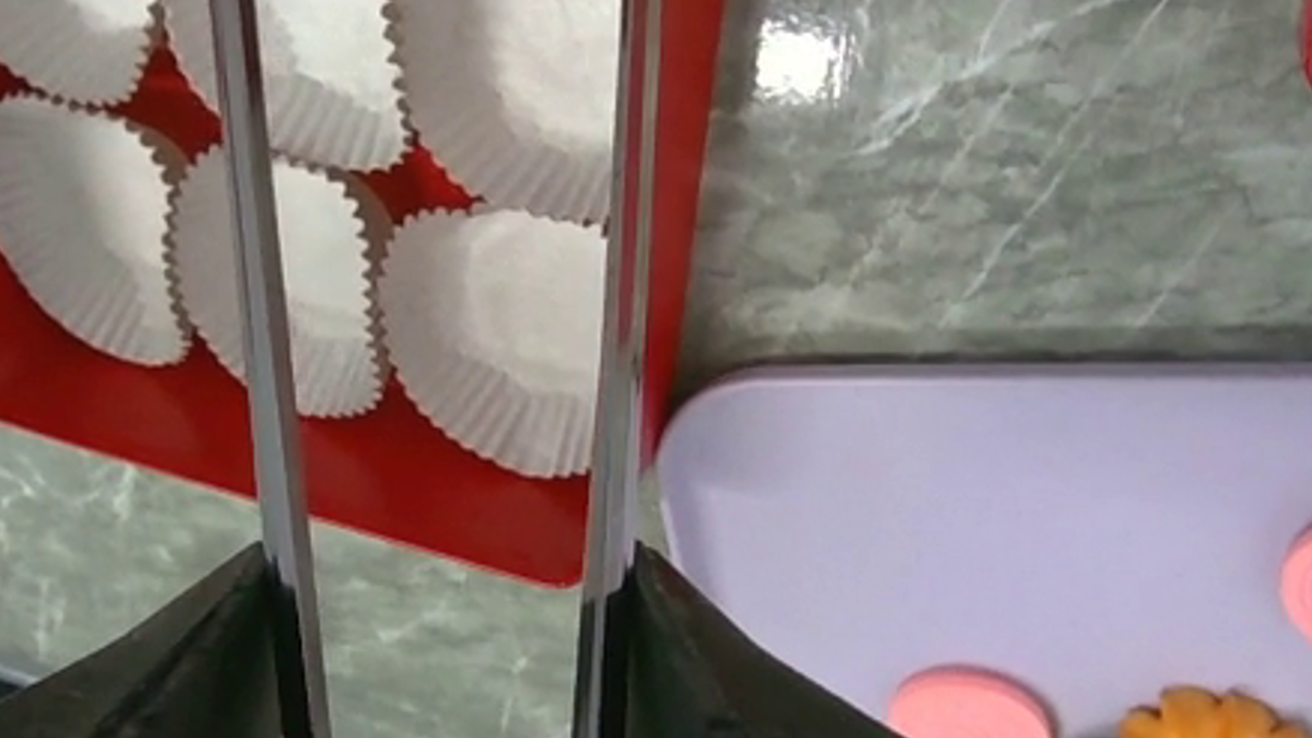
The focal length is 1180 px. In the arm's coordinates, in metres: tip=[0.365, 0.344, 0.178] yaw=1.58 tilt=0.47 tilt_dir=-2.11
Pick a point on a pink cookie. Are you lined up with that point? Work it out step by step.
Pink cookie: at (978, 718)
Spot straight below the gripper: (753, 126)
Error right in the picture ~ 0.087 m
Error up in the picture ~ -0.161 m
Picture right, in the arm's axes = (cos(yaw), sin(yaw)) = (cos(1.58), sin(1.58)) = (-0.009, 1.000)
Picture up, in the arm's axes = (-sin(yaw), cos(yaw)) = (-1.000, -0.009)
Move = error right * picture right + error up * picture up = 0.087 * (-0.009, 1.000) + (-0.161) * (-1.000, -0.009) = (0.160, 0.088) m
Target = tip + move = (0.365, 0.344) + (0.160, 0.088) = (0.525, 0.432) m
Length of the move = sqrt(0.160**2 + 0.088**2) = 0.183 m
Lined up (within 0.02 m)? 0.183 >= 0.02, so no
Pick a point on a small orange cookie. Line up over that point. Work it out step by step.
Small orange cookie: at (1196, 730)
Spot straight below the gripper: (753, 126)
Error right in the picture ~ 0.136 m
Error up in the picture ~ -0.138 m
Picture right, in the arm's axes = (cos(yaw), sin(yaw)) = (cos(1.58), sin(1.58)) = (-0.009, 1.000)
Picture up, in the arm's axes = (-sin(yaw), cos(yaw)) = (-1.000, -0.009)
Move = error right * picture right + error up * picture up = 0.136 * (-0.009, 1.000) + (-0.138) * (-1.000, -0.009) = (0.137, 0.137) m
Target = tip + move = (0.365, 0.344) + (0.137, 0.137) = (0.502, 0.481) m
Length of the move = sqrt(0.137**2 + 0.137**2) = 0.194 m
Already lined up (within 0.02 m)? 0.194 >= 0.02, so no
